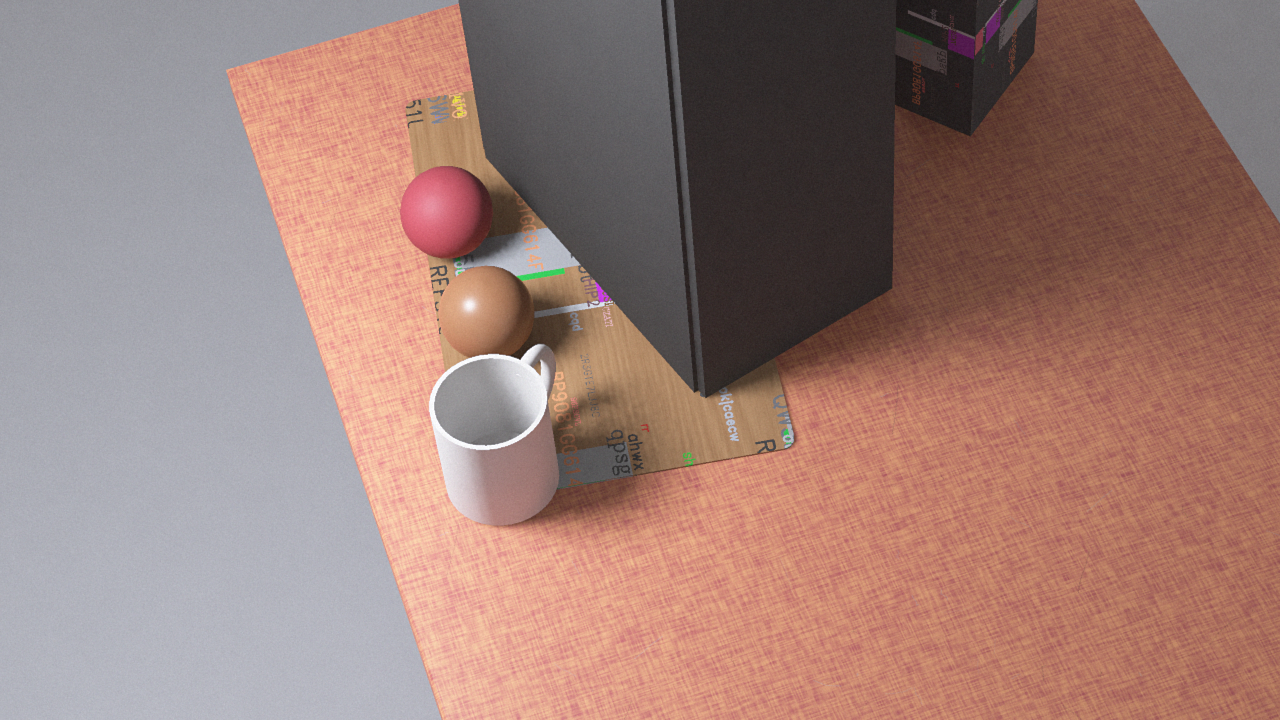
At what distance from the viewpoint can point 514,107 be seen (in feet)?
6.102

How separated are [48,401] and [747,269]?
1.193 metres

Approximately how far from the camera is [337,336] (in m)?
1.886

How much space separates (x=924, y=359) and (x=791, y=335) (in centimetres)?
9.4

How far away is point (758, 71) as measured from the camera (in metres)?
1.616

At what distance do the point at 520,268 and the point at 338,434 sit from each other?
81.0 cm

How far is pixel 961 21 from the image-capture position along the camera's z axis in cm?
187.3

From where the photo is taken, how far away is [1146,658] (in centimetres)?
168.2

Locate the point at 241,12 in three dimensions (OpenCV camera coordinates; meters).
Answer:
(-0.460, -0.401, 3.055)

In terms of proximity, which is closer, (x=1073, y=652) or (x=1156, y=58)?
(x=1073, y=652)

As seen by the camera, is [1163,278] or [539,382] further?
[1163,278]

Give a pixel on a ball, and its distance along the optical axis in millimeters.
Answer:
(446, 212), 1870 millimeters

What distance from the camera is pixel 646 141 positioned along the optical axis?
1667 mm

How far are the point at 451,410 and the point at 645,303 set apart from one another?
15.9 centimetres

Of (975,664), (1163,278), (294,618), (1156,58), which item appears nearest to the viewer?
(975,664)

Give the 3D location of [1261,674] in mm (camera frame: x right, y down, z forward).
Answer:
(392, 198, 1670)

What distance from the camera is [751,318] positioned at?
179.5cm

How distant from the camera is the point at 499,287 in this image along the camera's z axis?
71.57 inches
